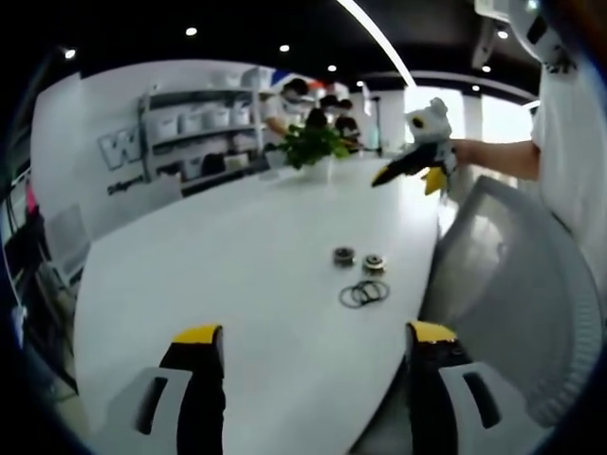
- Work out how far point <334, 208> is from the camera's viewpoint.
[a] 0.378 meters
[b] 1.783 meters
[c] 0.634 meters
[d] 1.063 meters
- [c] 0.634 meters
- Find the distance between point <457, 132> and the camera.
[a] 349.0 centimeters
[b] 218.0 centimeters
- [a] 349.0 centimeters
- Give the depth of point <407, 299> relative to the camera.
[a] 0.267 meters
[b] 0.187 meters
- [a] 0.267 meters
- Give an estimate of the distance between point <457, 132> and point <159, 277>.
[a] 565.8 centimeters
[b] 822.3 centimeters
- [a] 565.8 centimeters
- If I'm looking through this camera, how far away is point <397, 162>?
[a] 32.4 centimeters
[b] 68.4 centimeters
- [a] 32.4 centimeters
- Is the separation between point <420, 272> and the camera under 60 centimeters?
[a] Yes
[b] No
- [a] Yes
